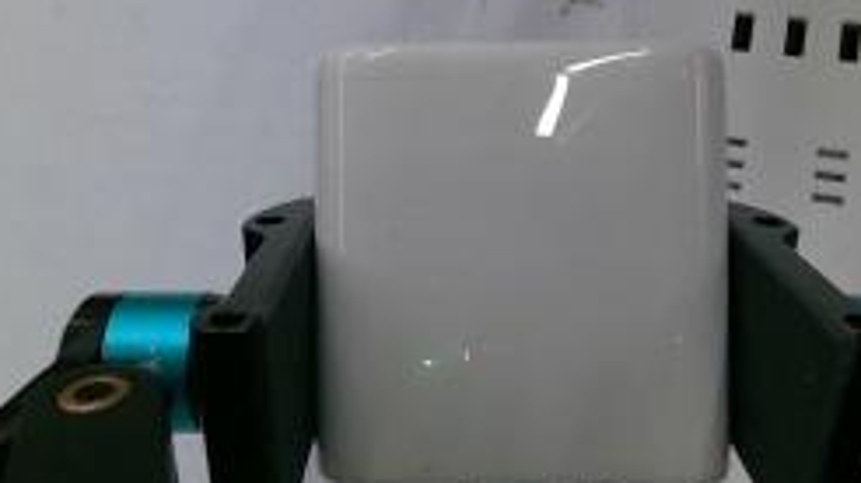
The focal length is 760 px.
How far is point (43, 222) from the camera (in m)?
0.28
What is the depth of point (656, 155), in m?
0.08
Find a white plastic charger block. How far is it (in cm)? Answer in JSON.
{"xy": [523, 204], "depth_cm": 8.5}
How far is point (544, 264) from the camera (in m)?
0.09
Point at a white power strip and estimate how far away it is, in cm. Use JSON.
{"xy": [838, 29], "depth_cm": 20.7}
